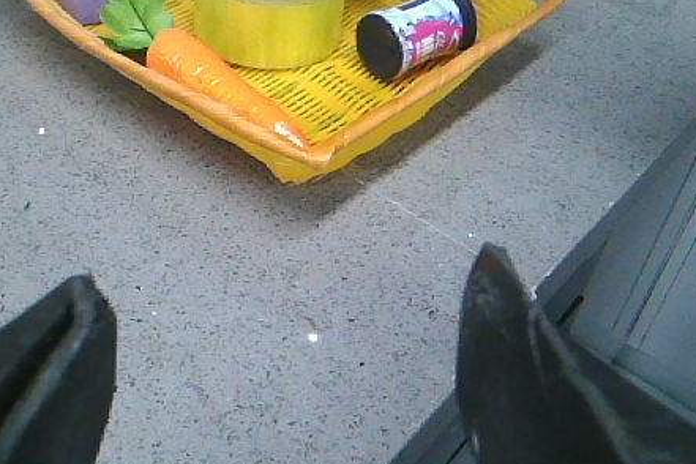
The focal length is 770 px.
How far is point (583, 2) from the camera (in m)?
0.671
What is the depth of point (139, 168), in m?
0.472
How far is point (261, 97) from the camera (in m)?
0.481
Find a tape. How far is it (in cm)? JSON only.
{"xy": [267, 5], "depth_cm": 51.7}
